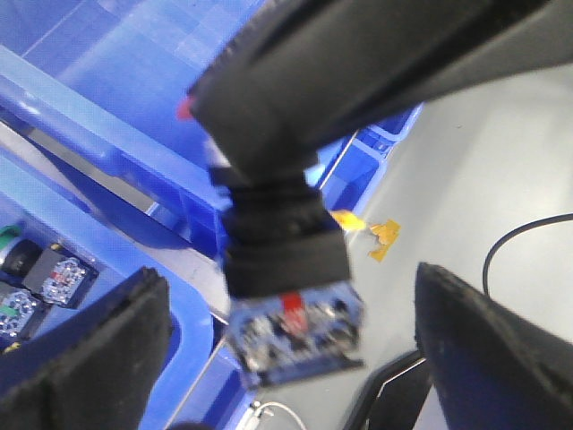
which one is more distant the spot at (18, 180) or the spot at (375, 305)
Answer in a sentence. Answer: The more distant is the spot at (375, 305).
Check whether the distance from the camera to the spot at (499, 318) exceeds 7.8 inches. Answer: nope
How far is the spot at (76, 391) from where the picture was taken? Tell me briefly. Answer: Approximately 2.8 inches.
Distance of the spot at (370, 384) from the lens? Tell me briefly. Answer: Roughly 42.0 inches from the viewpoint.
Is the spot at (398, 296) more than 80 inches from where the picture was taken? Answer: nope
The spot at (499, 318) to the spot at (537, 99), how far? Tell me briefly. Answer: Close to 63.2 inches.
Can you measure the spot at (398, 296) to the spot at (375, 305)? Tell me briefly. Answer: Somewhere around 2.7 inches.
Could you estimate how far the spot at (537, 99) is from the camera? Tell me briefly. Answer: Depth: 56.9 inches.
